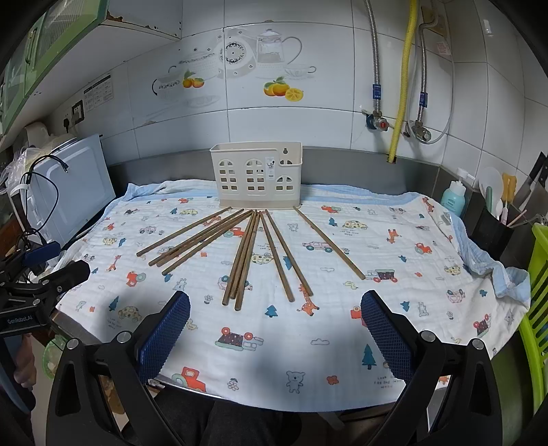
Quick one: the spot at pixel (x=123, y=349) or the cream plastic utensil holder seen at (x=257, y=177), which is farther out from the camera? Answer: The cream plastic utensil holder seen at (x=257, y=177), I'd say.
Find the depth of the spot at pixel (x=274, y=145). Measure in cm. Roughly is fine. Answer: 45 centimeters from the camera.
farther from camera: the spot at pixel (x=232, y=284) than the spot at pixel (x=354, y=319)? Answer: yep
